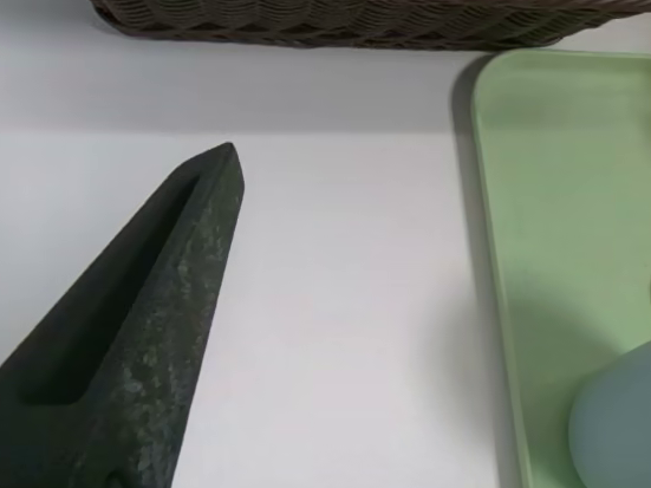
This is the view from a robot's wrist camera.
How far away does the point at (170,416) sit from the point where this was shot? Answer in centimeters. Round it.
approximately 10 centimeters
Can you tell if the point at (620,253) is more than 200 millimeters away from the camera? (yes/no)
yes
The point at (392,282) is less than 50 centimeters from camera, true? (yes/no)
yes
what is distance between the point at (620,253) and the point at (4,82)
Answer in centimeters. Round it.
approximately 29 centimeters
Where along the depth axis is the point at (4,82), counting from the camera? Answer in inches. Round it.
approximately 14 inches
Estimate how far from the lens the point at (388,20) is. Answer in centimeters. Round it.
approximately 34 centimeters
